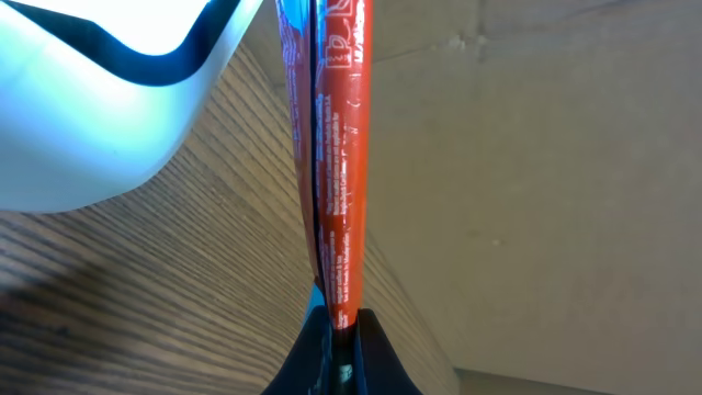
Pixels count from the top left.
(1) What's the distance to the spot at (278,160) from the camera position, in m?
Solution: 0.219 m
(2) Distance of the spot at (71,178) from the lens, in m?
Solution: 0.079 m
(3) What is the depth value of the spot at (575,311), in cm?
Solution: 36.7 cm
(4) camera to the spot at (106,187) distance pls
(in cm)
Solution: 8.4 cm
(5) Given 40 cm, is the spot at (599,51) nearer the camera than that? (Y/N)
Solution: Y
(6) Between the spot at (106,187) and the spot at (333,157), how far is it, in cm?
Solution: 5.7 cm
